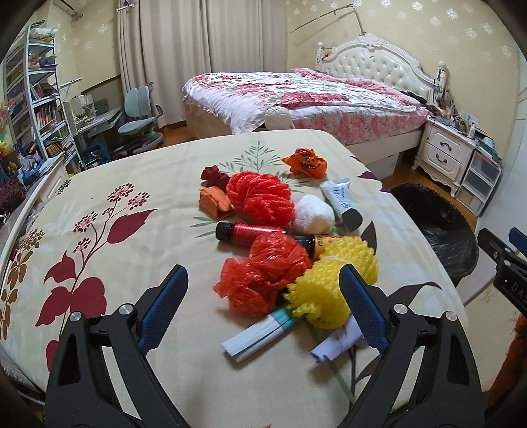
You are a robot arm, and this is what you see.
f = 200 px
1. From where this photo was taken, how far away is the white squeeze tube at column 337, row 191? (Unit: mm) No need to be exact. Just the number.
238
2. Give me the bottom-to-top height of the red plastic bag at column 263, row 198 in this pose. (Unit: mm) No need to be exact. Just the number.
50
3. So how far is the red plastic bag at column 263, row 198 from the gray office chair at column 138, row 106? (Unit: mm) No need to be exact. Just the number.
2519
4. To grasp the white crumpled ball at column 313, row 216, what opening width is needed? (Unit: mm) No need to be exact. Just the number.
39
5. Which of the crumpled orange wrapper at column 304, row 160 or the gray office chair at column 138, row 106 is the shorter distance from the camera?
crumpled orange wrapper
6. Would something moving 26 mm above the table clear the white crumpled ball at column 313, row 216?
No
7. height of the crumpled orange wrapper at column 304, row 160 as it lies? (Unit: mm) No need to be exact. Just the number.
40
